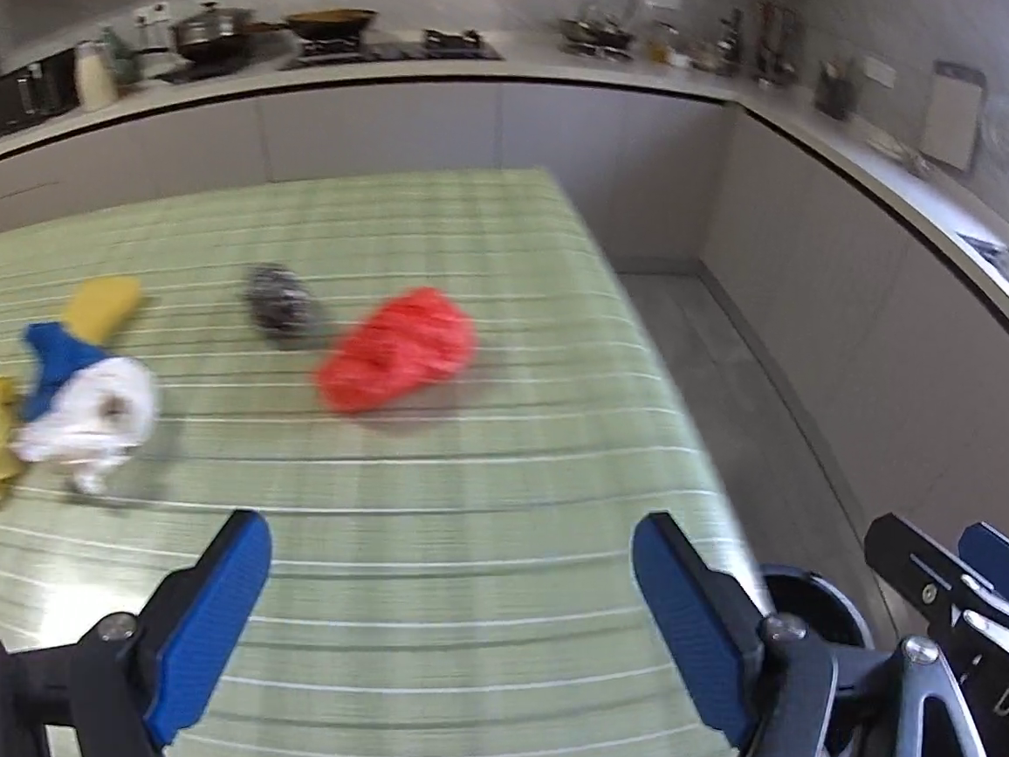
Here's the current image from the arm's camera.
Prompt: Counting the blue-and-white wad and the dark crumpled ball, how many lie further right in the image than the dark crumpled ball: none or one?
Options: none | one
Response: none

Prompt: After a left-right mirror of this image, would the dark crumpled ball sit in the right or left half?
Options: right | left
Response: right

